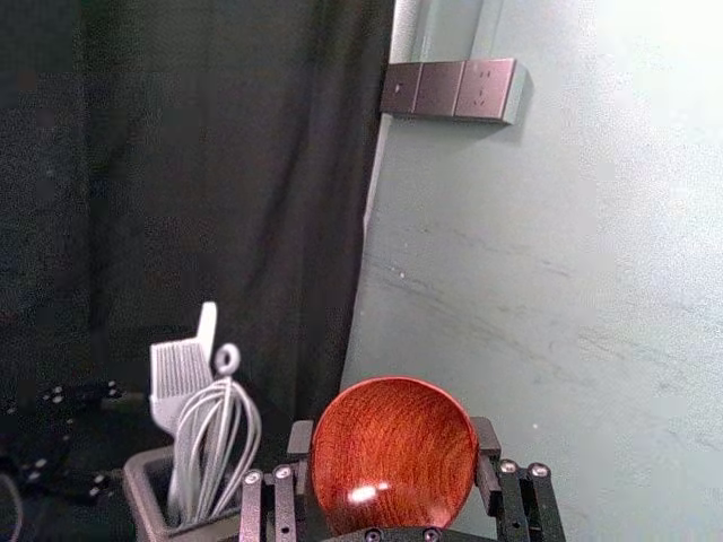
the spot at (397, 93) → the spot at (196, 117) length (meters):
0.357
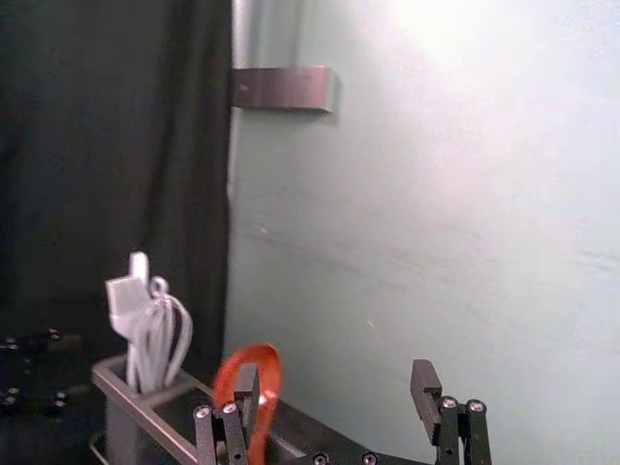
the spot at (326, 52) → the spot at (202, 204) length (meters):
0.469
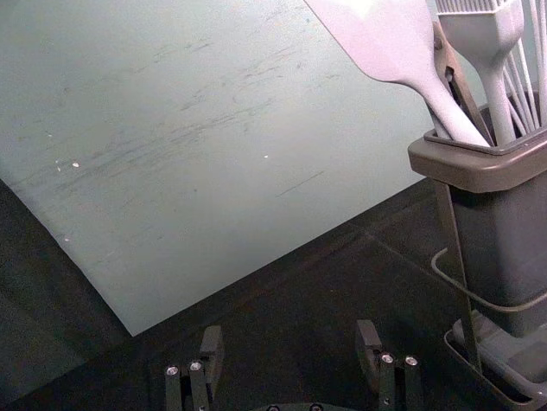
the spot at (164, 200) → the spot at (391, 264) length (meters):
0.463
